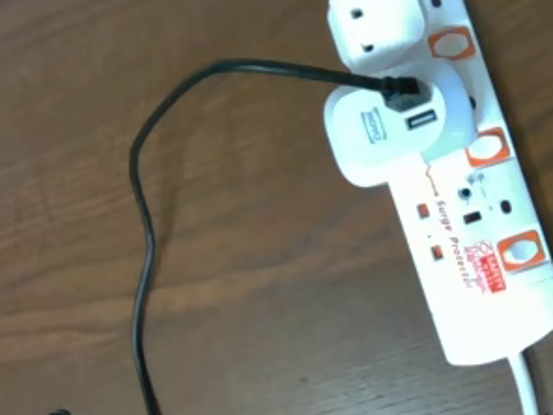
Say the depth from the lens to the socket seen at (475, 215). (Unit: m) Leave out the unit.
0.289
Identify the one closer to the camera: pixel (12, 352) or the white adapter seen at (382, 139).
white adapter seen at (382, 139)
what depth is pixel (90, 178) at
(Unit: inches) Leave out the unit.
16.0
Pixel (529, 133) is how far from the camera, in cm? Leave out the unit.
30.3
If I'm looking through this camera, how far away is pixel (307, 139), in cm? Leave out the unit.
35.0
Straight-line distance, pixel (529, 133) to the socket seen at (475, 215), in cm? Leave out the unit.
5.7
